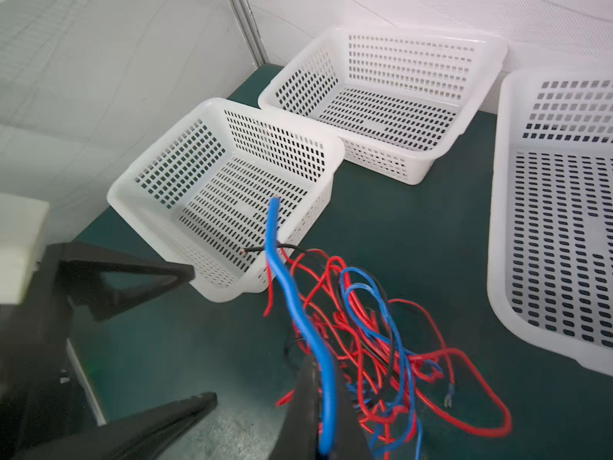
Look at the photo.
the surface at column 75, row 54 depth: 19.8 inches
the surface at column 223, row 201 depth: 20.1 inches
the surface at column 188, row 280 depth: 8.8 inches
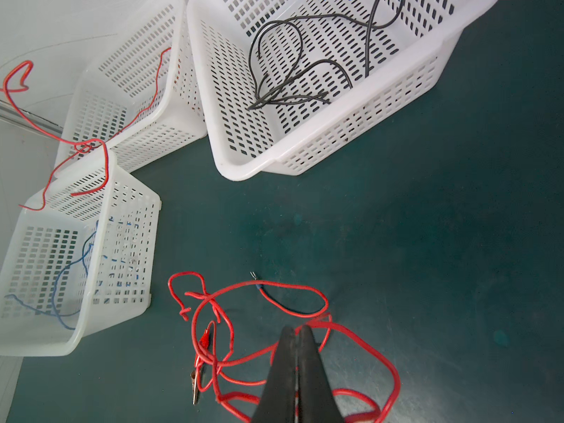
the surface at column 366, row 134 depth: 10.7 inches
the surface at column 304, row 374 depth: 2.8 inches
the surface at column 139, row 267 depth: 15.4 inches
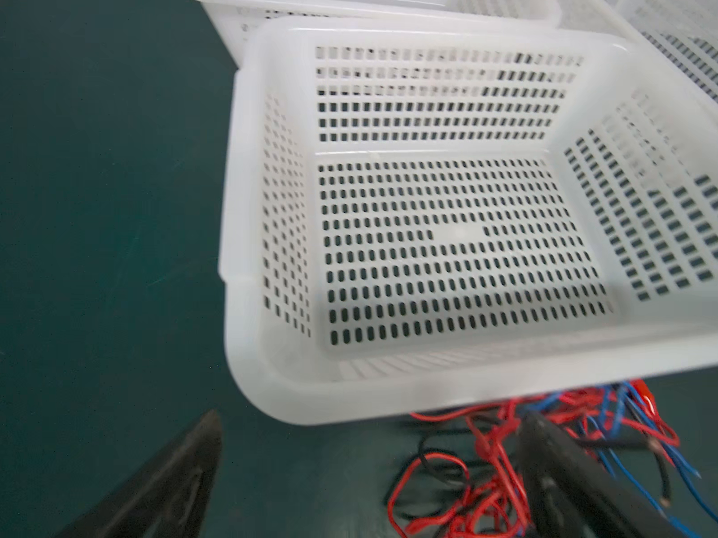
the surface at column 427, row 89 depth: 10.8 inches
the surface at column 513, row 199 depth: 12.1 inches
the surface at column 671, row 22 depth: 16.0 inches
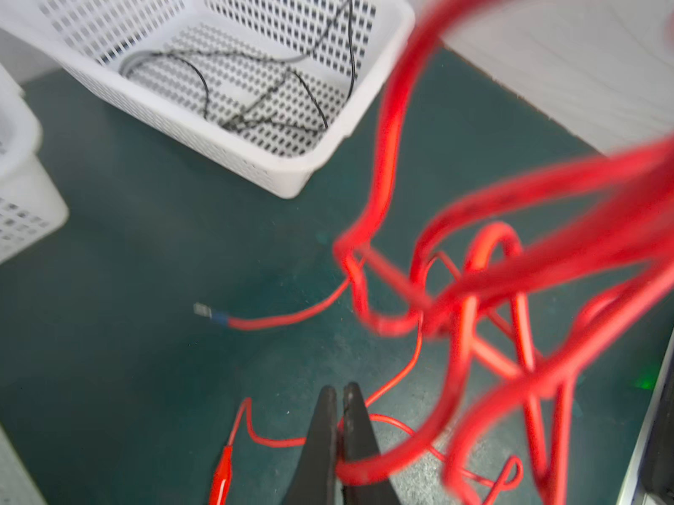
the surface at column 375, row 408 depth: 9.9 inches
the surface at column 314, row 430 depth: 3.1 inches
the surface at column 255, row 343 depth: 10.1 inches
